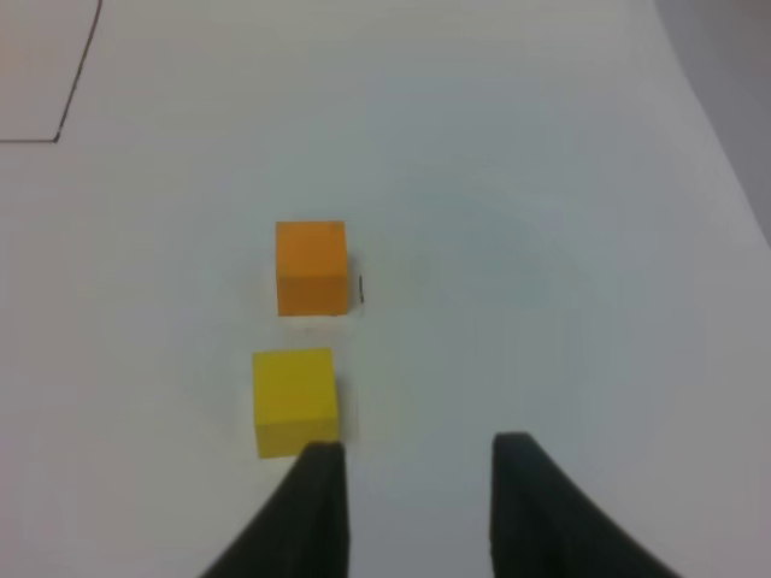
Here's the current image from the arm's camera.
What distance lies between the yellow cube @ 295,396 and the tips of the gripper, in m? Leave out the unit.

0.23

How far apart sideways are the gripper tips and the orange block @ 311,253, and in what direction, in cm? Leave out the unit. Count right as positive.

-4

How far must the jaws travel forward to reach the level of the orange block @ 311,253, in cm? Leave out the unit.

28

